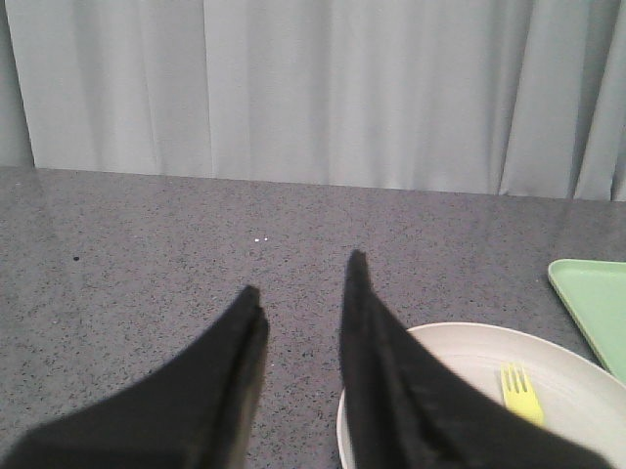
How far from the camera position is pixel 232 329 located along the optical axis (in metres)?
0.095

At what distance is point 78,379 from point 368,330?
362 millimetres

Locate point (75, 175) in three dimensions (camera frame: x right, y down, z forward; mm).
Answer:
(-367, -58, 746)

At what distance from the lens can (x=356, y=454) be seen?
0.339 feet

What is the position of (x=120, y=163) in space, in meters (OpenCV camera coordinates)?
(-0.302, -0.077, 0.754)

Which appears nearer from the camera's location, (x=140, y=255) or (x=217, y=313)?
(x=217, y=313)

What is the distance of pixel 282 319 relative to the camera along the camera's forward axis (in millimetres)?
457

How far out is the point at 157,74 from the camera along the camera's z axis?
0.687m

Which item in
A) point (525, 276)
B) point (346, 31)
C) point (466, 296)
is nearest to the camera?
point (466, 296)

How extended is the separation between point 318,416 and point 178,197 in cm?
41.9

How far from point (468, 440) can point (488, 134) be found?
0.681 meters

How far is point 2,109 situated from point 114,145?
6.78 inches

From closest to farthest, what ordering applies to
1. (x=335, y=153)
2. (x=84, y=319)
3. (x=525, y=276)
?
(x=84, y=319)
(x=525, y=276)
(x=335, y=153)

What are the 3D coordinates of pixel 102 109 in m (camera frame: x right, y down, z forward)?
(-0.314, -0.153, 0.716)

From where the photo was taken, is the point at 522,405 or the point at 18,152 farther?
the point at 18,152

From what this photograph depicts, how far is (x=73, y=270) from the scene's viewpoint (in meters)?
0.519

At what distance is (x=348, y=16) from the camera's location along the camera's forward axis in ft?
2.083

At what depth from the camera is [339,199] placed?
696mm

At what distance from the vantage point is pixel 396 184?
738mm

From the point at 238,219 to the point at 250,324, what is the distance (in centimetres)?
54.2

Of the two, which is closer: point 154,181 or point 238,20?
point 238,20

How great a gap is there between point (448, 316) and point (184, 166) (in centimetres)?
46.7

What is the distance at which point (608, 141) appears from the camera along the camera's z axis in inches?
26.66
